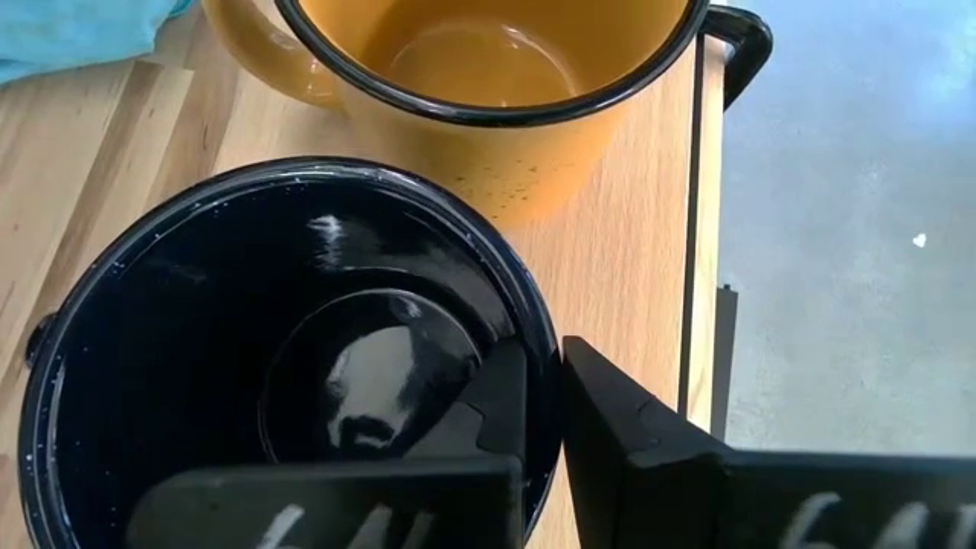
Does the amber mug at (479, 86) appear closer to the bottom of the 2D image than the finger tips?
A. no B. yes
A

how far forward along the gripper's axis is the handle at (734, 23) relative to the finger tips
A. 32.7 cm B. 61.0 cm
A

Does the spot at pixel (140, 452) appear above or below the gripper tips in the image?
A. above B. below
B

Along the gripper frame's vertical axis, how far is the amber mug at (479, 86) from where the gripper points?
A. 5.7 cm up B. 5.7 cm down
A

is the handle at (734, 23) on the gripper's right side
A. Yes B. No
A

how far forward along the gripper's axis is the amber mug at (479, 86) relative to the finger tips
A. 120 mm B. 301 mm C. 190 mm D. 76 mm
A

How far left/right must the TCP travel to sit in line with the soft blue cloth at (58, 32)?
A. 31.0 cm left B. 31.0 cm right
A

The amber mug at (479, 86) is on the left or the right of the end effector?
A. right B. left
B

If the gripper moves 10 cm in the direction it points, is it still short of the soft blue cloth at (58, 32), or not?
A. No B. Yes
B

